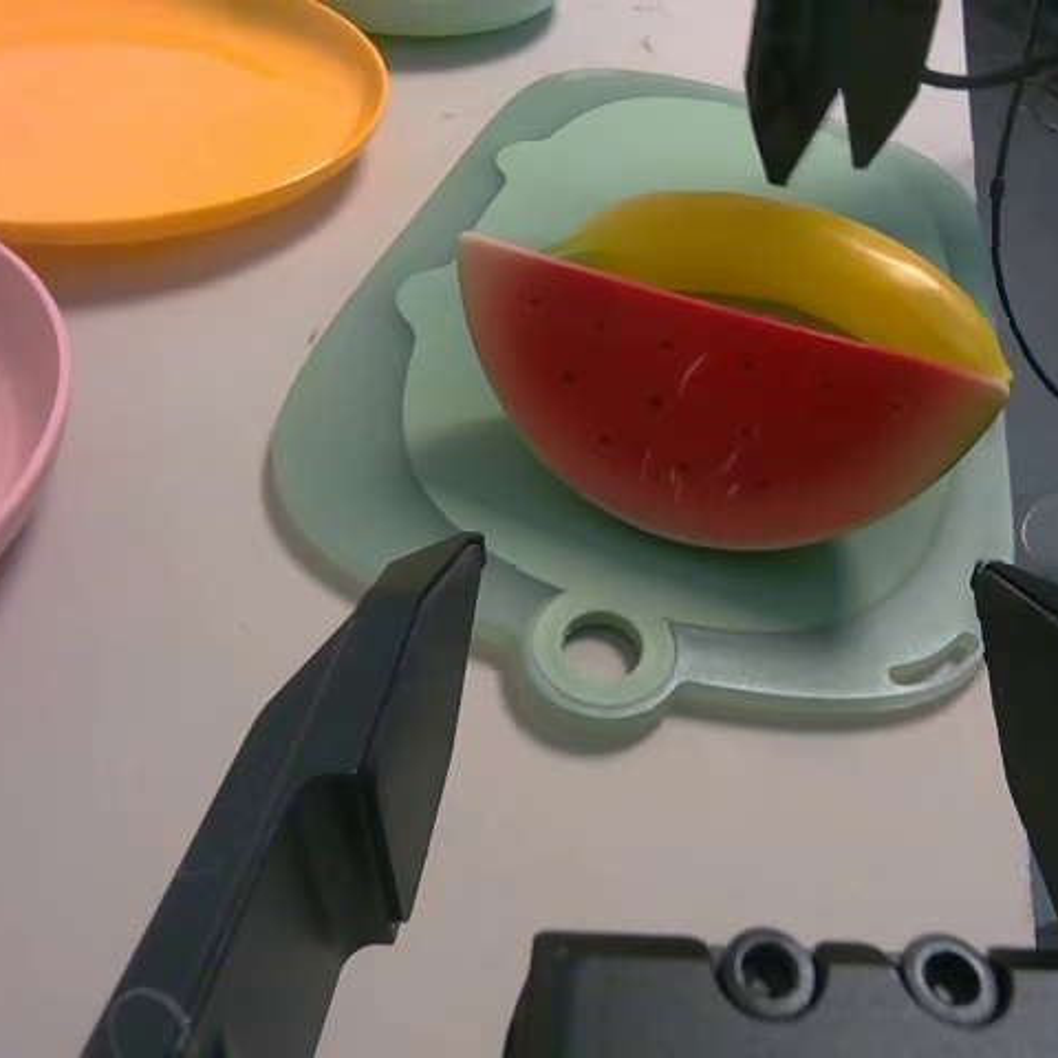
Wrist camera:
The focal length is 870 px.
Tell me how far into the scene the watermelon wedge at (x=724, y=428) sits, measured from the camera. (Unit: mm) It's about 195mm away.
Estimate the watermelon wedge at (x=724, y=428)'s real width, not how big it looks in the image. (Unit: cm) roughly 5.6cm
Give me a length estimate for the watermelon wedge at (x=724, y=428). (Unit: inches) That's around 4.2in.
